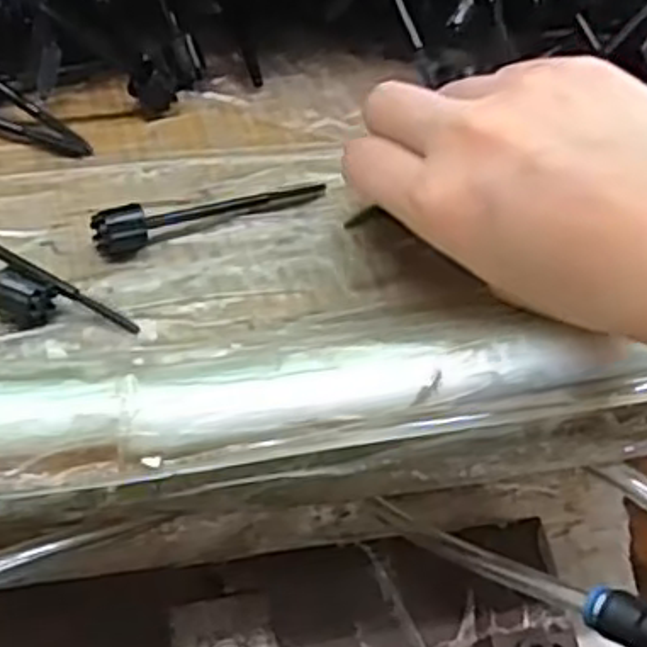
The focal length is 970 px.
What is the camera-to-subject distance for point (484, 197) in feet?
0.911

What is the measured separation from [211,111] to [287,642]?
0.669ft

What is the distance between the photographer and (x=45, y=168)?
1.136 ft

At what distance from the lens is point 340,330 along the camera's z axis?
0.983 feet

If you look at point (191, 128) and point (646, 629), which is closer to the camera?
point (646, 629)

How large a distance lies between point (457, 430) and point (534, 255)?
54 mm

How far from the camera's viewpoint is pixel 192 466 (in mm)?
258

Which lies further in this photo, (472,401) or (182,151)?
(182,151)

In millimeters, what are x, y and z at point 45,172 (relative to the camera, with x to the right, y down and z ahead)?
(-100, -55, 345)

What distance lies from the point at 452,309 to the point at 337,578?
103mm

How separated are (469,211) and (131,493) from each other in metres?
0.123

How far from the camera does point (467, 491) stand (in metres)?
0.376

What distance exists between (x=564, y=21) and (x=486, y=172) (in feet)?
0.634

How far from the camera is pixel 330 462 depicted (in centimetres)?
27.3

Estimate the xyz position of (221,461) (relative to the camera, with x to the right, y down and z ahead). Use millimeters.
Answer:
(-28, 38, 262)

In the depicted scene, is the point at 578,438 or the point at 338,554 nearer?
the point at 578,438

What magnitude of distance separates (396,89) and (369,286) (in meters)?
0.063

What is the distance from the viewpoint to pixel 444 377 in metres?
0.283

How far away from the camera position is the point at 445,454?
284mm

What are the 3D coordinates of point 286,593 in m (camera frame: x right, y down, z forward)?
(-0.013, 0.093, 0.329)

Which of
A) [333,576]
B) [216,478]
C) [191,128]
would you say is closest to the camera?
[216,478]

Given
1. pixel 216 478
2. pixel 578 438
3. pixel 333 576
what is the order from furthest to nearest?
pixel 333 576
pixel 578 438
pixel 216 478

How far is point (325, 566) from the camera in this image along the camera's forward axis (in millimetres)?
336
